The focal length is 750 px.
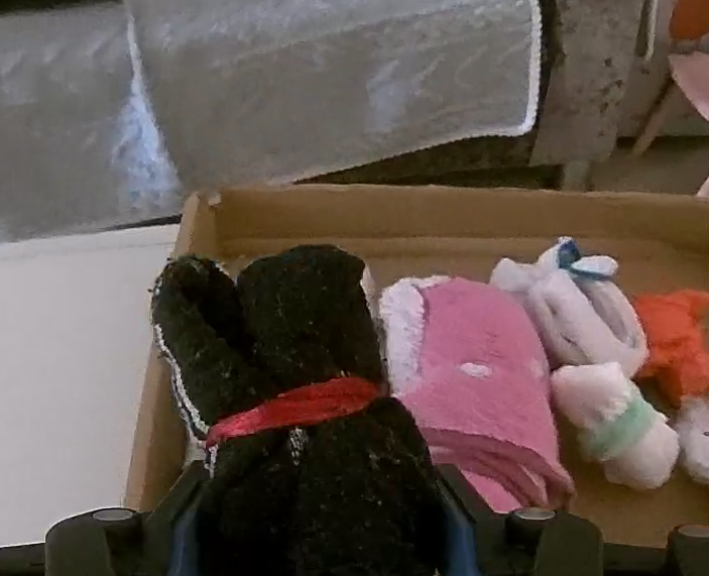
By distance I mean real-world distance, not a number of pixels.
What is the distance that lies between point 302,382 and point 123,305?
299 millimetres

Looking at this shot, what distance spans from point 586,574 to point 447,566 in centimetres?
3.3

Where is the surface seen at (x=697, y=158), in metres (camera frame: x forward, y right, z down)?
(1.458, 0.719, -0.274)

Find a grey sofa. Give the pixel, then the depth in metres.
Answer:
(150, 25), 0.962 metres

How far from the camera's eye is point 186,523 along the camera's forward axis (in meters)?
0.107

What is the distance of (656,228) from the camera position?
0.429 metres

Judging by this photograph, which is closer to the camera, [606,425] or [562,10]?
[606,425]

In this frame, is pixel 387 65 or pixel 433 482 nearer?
pixel 433 482

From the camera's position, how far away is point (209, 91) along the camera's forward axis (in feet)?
3.306

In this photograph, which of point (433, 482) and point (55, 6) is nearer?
point (433, 482)

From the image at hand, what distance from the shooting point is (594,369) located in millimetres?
292

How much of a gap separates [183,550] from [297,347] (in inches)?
1.80

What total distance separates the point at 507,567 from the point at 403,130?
1.047m

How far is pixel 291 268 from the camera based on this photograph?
0.474 ft

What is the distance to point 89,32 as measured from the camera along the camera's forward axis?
0.953 metres

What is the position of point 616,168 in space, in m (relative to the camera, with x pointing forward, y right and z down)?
(1.423, 0.518, -0.237)

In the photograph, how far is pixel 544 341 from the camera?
0.323 metres

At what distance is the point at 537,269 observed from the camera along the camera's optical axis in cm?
35.4
